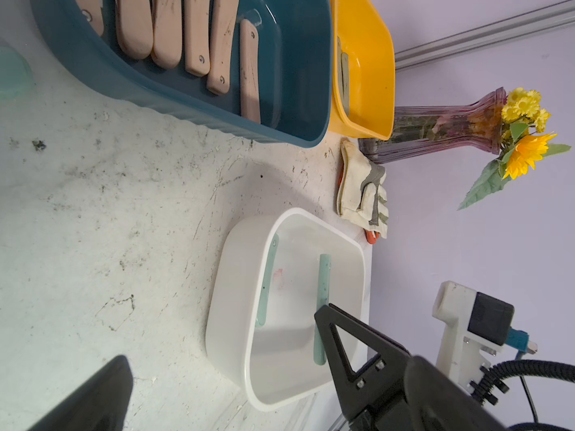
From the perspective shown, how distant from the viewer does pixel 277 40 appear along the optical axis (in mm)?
307

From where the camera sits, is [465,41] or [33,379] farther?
[465,41]

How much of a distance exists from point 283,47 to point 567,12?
0.572m

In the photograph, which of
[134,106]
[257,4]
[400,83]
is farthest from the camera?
[400,83]

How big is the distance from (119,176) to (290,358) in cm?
30.1

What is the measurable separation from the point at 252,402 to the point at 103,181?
7.18 inches

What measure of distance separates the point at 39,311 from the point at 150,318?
7.0 centimetres

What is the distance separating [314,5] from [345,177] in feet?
0.780

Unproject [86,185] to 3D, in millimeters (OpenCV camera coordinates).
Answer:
(-127, -17, 165)

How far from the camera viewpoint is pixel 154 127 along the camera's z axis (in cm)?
20.2

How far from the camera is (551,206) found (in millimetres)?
543

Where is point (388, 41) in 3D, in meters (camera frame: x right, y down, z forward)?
(0.163, -0.265, 0.456)

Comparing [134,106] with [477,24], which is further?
[477,24]

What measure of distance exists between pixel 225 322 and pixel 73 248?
0.121m

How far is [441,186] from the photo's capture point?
2.097ft

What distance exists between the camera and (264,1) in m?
0.282

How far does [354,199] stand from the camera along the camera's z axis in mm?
493

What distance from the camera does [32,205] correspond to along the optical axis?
0.144 metres

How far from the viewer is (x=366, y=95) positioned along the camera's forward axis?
51.3 cm

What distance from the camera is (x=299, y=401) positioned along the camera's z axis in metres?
0.392

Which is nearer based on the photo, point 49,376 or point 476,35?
point 49,376

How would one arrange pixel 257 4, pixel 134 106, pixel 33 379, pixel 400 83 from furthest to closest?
pixel 400 83 > pixel 257 4 > pixel 134 106 > pixel 33 379

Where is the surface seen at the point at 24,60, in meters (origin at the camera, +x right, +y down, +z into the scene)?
(-0.139, -0.077, 0.137)
